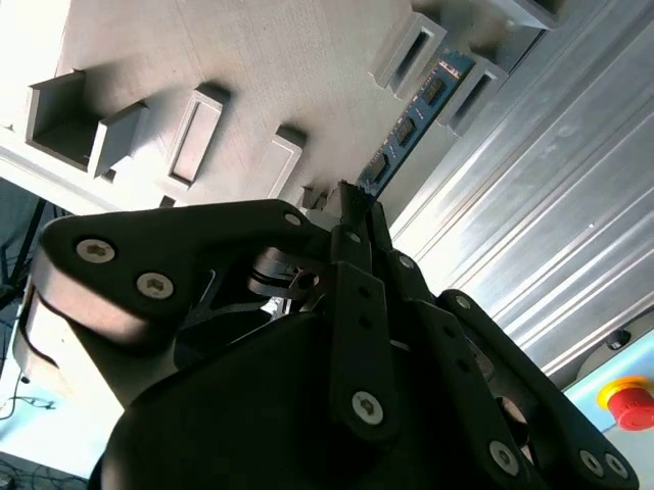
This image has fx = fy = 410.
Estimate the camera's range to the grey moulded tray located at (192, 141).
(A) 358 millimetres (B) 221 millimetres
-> (B) 221 millimetres
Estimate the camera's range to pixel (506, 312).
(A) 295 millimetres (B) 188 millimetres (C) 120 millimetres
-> (A) 295 millimetres
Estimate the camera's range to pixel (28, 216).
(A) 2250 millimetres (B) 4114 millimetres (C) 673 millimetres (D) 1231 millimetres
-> (D) 1231 millimetres
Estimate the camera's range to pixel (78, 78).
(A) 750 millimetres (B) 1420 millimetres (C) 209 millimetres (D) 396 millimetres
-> (C) 209 millimetres
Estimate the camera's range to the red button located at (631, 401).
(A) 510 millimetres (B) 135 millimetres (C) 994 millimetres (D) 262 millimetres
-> (D) 262 millimetres
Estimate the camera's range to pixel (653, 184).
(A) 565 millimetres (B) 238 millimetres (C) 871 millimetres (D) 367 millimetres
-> (B) 238 millimetres
